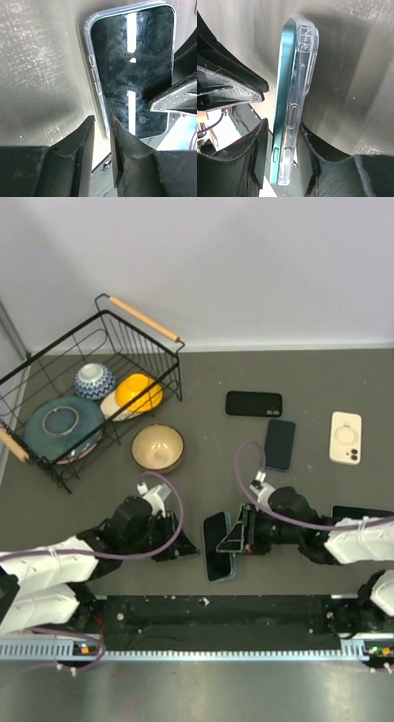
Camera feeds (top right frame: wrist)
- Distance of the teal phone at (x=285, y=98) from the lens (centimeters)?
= 11.0
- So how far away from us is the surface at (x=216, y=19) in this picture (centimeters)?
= 32.6
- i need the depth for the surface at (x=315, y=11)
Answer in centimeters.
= 13.0
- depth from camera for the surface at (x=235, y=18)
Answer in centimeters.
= 25.0
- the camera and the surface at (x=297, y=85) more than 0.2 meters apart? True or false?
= false
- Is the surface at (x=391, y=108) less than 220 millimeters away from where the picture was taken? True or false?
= true
